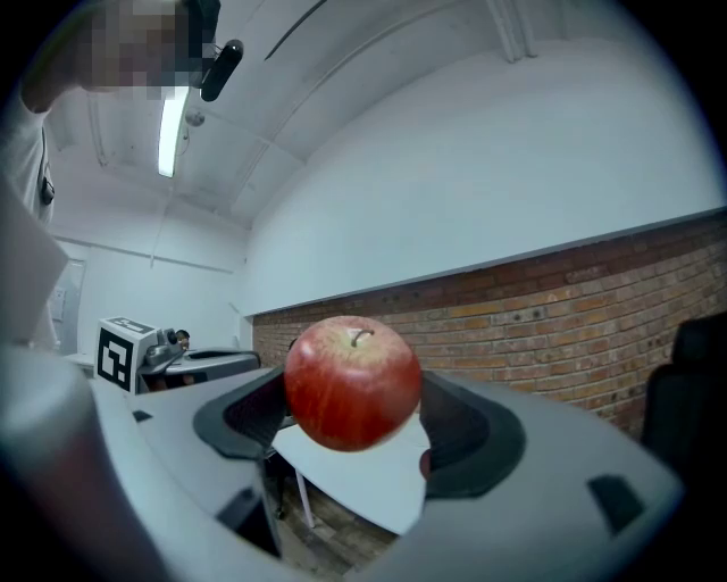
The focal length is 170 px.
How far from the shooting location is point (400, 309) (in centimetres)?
92.6

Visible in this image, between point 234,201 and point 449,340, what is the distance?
310.7 centimetres

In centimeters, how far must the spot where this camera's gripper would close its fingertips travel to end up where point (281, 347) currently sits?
190.1

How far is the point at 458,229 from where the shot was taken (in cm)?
64.0

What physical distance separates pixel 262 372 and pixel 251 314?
2.413 meters

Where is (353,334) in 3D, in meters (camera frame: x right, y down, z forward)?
(-0.001, 0.022, 0.085)

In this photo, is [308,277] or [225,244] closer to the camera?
[308,277]

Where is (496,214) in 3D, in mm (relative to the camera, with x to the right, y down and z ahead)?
(562, -309, 540)

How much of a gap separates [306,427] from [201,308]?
9.527 ft

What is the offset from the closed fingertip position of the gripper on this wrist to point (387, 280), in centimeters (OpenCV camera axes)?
(16.2, -10.9, 72.9)

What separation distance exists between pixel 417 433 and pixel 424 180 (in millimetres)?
1195

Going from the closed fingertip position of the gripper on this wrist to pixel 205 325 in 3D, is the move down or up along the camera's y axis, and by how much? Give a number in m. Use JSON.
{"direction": "down", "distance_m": 0.436}

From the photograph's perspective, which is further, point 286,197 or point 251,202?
point 251,202

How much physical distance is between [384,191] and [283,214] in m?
1.356

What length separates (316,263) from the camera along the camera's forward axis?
48.67 inches

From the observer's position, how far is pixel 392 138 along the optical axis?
0.915 meters

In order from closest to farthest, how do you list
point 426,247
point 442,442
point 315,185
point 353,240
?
point 442,442 → point 426,247 → point 353,240 → point 315,185

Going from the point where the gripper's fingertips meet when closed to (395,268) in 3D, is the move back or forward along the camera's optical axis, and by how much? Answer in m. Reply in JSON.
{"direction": "forward", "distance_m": 0.706}

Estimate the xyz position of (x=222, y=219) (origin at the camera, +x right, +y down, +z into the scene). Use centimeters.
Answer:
(-224.5, -119.8, 232.0)

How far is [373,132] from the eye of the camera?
103.6 centimetres

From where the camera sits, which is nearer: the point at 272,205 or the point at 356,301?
the point at 356,301

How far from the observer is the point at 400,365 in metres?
0.073

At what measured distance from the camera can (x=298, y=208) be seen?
155.8 cm

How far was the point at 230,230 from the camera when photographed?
7.928 ft

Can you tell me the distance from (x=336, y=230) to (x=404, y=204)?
1.636 feet

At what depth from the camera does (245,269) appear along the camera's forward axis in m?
2.494

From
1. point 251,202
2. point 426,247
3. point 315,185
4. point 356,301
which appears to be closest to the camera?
point 426,247
